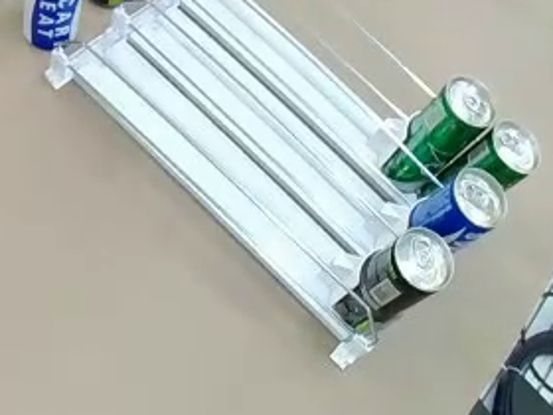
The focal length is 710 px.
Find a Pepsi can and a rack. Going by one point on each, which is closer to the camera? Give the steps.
Pepsi can: pixel (469, 206), depth: about 54.1 cm
Rack: pixel (247, 119), depth: about 67.4 cm
Comparison: 54.1 < 67.4
Closer to the camera: Pepsi can
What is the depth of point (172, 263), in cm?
61.3
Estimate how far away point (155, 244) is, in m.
0.61
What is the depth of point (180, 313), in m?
0.60
